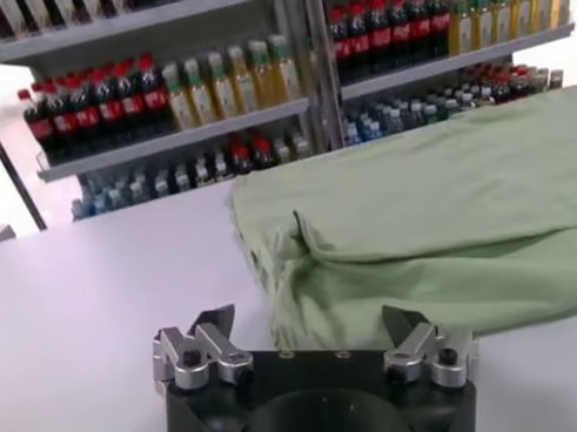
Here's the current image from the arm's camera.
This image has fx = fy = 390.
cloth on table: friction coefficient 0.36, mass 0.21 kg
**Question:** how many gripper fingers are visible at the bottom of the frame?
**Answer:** two

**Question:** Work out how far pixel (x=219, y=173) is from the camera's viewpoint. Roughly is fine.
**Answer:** approximately 4ft

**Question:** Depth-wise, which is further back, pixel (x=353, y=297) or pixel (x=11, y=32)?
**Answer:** pixel (x=11, y=32)

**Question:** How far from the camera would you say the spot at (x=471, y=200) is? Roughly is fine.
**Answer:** approximately 1ft

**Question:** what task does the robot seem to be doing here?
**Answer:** probably handling or folding the cloth

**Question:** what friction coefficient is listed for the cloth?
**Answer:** The cloth's listed friction coefficient is 0.36.

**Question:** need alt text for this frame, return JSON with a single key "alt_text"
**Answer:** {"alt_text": "Wrist camera view of a black and silver gripper over a white table with a rumpled green cloth, with shelves of bottled drinks behind"}

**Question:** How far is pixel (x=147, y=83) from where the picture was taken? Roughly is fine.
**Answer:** approximately 4ft

